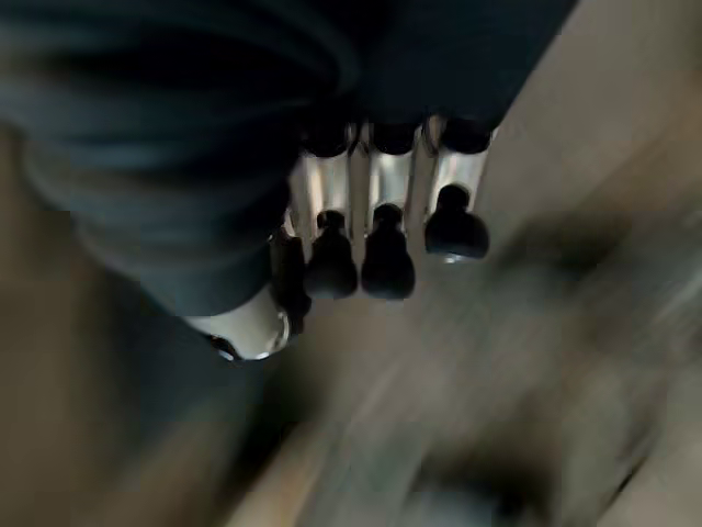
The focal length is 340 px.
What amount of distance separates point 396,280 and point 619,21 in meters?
0.673

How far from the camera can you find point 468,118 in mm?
102

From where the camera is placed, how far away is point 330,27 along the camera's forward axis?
63 millimetres

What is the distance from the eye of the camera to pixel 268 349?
121mm

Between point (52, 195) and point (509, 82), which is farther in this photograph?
point (509, 82)

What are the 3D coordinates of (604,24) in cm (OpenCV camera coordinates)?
(39.8, -37.6, 50.2)

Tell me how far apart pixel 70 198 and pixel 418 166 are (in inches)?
3.83

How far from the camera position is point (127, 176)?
6.2cm

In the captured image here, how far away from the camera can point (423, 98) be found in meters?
0.095

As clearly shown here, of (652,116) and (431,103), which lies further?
(652,116)

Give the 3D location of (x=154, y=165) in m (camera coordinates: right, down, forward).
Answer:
(-0.032, -0.020, 0.061)

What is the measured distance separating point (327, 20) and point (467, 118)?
5.7 cm

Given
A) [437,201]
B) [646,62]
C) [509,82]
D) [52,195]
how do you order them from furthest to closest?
[646,62], [437,201], [509,82], [52,195]

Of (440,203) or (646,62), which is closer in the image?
(440,203)

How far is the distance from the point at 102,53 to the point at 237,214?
0.118 ft

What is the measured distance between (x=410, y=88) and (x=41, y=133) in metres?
0.081

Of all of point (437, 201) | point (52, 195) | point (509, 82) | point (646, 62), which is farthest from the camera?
point (646, 62)

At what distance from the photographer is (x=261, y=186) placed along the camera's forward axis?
7.6cm

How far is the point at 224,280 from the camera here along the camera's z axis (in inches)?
3.66

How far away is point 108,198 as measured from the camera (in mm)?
65

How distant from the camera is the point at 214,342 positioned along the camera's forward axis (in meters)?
0.112

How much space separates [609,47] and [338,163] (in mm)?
652

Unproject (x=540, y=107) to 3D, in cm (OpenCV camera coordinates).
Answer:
(31.7, -26.7, 53.6)
